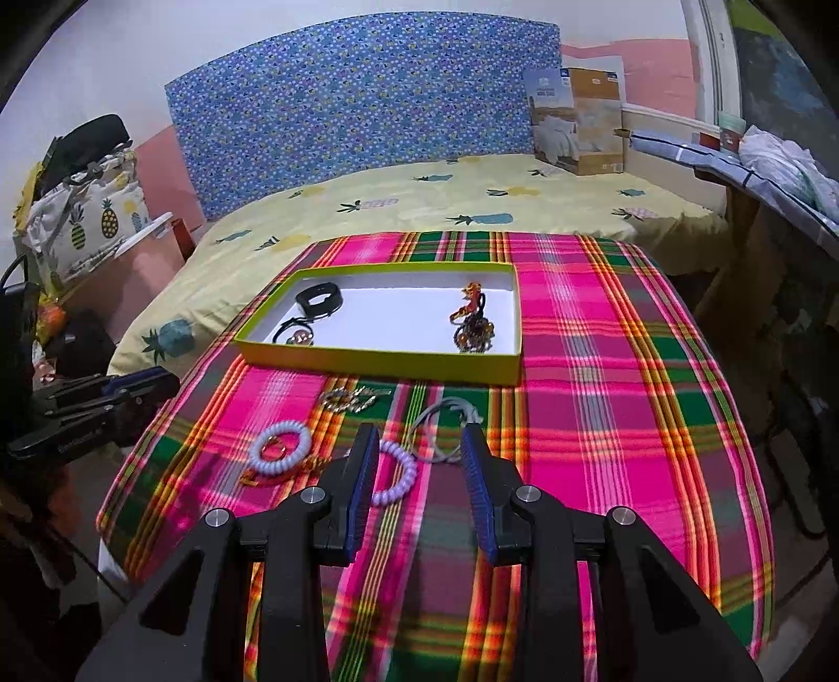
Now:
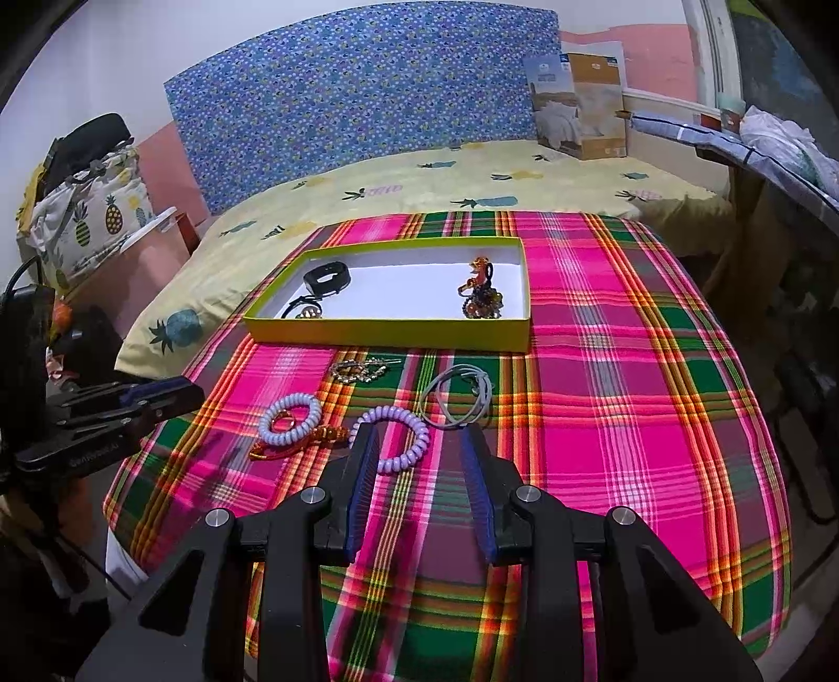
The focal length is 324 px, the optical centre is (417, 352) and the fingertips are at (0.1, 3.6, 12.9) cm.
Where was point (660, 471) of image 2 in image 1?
[644, 507]
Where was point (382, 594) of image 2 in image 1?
[369, 621]
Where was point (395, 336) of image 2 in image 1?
[384, 366]
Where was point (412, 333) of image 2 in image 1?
[402, 365]
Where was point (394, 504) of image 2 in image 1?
[382, 536]
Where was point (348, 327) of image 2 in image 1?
[339, 355]
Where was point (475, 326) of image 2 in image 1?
[465, 360]
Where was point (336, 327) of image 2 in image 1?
[327, 354]
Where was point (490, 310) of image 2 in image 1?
[481, 341]
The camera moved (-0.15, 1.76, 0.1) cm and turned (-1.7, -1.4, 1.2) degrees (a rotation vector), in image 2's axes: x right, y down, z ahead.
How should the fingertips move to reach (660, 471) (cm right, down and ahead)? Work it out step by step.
In image 1: (644, 507)
Lens distortion: too large to triangulate
Depth ~ 15.5 cm
Right of the camera ~ 15.7 cm
Down from the camera ~ 7.8 cm
From the fingertips = (right, down, depth) - fingertips = (15.7, 7.8, 15.5) - (0.1, 3.6, 12.9) = (15.6, 4.2, 2.6) cm
Between the fingers? no
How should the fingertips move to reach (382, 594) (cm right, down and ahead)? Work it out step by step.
In image 1: (369, 621)
Lens distortion: too large to triangulate
Depth ~ 13.6 cm
Right of the camera ~ -1.9 cm
Down from the camera ~ 12.9 cm
From the fingertips = (right, down, depth) - fingertips = (-1.9, 12.9, 13.6) - (0.1, 3.6, 12.9) = (-2.0, 9.3, 0.7) cm
Between the fingers? no
